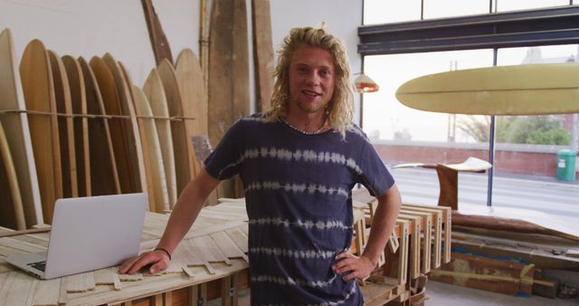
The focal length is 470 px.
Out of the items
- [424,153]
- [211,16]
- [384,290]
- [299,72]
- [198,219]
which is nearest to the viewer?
[299,72]

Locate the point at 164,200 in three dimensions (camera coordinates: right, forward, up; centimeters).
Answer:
(-100, 377, -38)

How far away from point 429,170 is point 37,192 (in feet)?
26.6

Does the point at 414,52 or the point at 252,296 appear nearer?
the point at 252,296

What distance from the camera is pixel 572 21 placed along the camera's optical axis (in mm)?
6328

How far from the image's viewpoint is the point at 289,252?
5.17 ft

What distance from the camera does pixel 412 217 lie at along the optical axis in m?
2.93

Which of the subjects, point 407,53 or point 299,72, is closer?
point 299,72

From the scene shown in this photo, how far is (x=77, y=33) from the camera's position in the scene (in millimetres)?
3904

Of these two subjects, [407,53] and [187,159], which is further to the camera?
[407,53]

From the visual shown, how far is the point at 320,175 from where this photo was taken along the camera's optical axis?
63.0 inches

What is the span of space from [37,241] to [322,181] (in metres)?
1.17

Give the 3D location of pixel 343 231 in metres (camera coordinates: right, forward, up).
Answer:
(0.19, 1.68, -0.28)

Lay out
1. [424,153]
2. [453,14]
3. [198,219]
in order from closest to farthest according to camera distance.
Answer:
[198,219] < [453,14] < [424,153]

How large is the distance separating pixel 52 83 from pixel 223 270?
204cm

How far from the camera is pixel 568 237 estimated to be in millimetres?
4637

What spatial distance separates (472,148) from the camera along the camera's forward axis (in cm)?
746

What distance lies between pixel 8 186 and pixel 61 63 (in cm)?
88

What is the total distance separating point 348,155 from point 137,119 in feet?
7.84

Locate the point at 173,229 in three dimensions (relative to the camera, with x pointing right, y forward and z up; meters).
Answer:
(-0.41, 1.67, -0.27)

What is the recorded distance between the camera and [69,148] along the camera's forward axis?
3098 millimetres

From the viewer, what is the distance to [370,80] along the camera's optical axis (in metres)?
6.56

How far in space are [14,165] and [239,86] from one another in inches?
119
